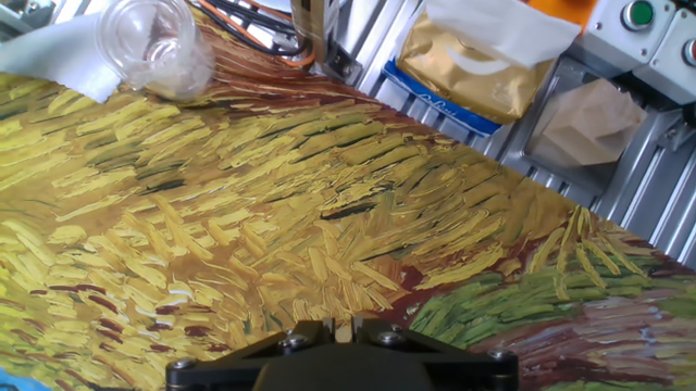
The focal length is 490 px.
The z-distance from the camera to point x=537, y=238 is 54.9 centimeters.
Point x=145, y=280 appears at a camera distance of 52.1 centimeters.
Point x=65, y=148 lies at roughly 51.8 centimeters from the camera.
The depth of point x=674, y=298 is 55.8 centimeters.
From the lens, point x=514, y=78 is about 46.6 centimeters away.
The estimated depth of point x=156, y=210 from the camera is 52.3 centimeters.
